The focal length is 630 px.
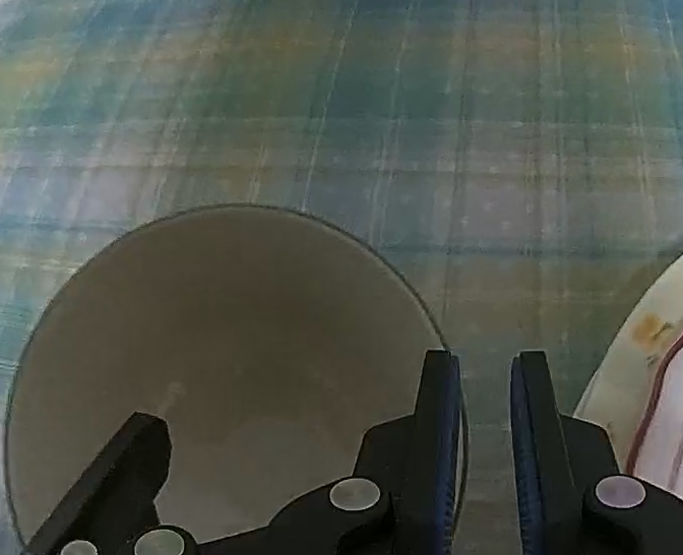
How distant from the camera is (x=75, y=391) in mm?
167

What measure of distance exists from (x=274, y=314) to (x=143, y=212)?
12.8 centimetres

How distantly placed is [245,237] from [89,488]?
0.082 metres

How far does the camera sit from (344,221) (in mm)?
249

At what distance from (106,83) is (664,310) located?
0.973 ft

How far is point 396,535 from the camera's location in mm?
78

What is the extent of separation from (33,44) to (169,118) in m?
0.153

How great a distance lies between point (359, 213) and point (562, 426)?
16.8 cm

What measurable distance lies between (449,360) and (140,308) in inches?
3.91

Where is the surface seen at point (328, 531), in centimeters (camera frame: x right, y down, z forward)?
(-0.3, 3.3, 7.7)

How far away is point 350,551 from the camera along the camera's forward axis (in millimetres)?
77

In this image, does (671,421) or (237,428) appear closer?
(671,421)

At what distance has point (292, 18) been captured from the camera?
310 millimetres

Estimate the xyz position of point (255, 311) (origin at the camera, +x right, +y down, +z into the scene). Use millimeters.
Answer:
(-24, 10, 177)

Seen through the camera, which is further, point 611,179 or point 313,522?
point 611,179

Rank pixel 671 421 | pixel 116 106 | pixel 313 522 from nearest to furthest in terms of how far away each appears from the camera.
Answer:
pixel 313 522 → pixel 671 421 → pixel 116 106

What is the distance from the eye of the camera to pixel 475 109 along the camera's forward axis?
26.0 cm

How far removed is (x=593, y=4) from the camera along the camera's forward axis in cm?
27.5

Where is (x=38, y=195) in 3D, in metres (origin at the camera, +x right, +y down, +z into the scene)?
(-0.158, -0.037, 0.294)

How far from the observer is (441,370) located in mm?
112

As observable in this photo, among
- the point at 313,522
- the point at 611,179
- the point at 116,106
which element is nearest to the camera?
the point at 313,522

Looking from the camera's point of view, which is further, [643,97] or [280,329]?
[643,97]

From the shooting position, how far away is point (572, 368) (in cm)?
20.4
